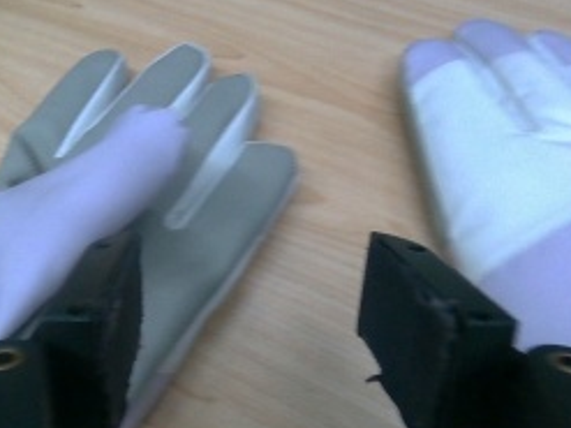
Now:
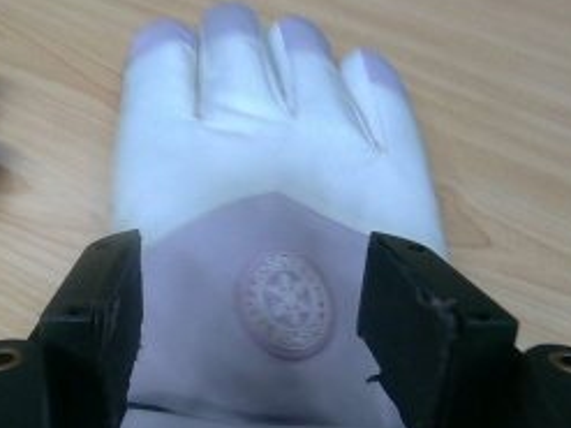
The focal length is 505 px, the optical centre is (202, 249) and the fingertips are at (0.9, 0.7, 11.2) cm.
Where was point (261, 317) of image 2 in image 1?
out of view
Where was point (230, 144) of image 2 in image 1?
out of view
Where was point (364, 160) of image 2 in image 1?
out of view
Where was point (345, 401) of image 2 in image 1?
out of view
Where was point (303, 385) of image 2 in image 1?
out of view
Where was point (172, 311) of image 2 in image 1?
[570, 306]
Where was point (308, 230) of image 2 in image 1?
out of view
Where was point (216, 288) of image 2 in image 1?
out of view
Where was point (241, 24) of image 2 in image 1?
[513, 41]
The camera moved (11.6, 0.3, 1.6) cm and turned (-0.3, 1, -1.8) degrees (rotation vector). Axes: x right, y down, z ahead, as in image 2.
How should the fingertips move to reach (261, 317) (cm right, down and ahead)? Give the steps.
Same point in image 1: out of view, so can't triangulate
Depth ≈ 13.1 cm
Right of the camera = (x - centre x) × depth / focal length = (261 - 202) × 13.1 / 505 = 1.5 cm
Down from the camera = (y - centre y) × depth / focal length = (317 - 249) × 13.1 / 505 = 1.8 cm
From the fingertips = (right, down, depth) - fingertips = (1.5, 1.8, 13.1) - (0.9, 0.7, 11.2) = (0.6, 1.1, 1.9) cm
Would closing now pinch that exact spot? maybe
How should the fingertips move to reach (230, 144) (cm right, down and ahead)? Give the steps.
Same point in image 1: out of view, so can't triangulate
Depth ≈ 15.7 cm
Right of the camera = (x - centre x) × depth / focal length = (230 - 202) × 15.7 / 505 = 0.9 cm
Down from the camera = (y - centre y) × depth / focal length = (144 - 249) × 15.7 / 505 = -3.3 cm
From the fingertips = (right, down, depth) - fingertips = (0.9, -3.3, 15.7) - (0.9, 0.7, 11.2) = (0.0, -4.0, 4.5) cm
Would closing now pinch that exact spot? no
